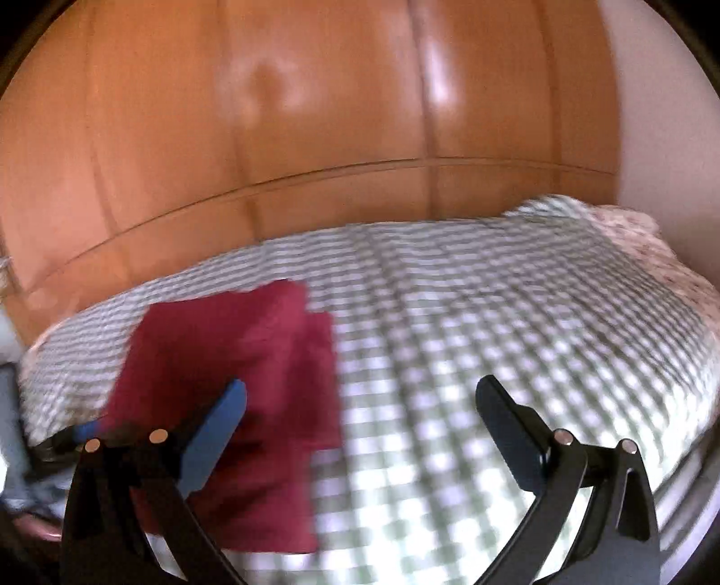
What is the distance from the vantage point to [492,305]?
290mm

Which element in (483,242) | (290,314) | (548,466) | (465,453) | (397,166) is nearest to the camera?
(548,466)

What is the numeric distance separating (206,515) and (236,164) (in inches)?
21.87

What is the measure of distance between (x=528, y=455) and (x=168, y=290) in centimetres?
57.5

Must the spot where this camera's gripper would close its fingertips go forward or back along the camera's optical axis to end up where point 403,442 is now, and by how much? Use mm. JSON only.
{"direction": "forward", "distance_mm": 52}

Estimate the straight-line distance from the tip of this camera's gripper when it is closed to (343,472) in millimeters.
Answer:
94

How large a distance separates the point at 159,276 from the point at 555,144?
106.6 centimetres

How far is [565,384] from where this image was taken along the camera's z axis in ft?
0.626

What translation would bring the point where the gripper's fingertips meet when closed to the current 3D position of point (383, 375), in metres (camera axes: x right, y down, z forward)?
(0.023, 0.028, 0.104)

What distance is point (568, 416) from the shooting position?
0.166 metres

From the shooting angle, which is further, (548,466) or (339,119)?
(339,119)

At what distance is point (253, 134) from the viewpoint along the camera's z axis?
435 millimetres

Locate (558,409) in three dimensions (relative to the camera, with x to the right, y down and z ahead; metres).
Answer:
(0.174, 0.092, 0.175)

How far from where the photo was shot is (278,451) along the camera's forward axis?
167 mm

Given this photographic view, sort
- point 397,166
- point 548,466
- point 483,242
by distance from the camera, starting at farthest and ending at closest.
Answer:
point 397,166 → point 483,242 → point 548,466

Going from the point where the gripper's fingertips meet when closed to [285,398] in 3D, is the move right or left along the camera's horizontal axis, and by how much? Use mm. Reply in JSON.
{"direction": "left", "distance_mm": 56}

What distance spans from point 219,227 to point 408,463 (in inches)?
22.06

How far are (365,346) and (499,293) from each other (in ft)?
0.595

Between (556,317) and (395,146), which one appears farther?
(395,146)

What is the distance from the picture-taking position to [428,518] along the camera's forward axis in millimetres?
134

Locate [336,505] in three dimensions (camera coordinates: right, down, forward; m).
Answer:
(-0.013, 0.138, 0.149)

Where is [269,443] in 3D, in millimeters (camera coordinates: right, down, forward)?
(-61, 100, 170)

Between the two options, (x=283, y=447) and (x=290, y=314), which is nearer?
(x=283, y=447)

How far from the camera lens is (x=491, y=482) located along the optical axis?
14.4cm

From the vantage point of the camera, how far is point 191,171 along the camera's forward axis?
451mm

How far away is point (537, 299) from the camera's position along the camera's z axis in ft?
0.946

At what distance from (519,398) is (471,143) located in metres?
0.521
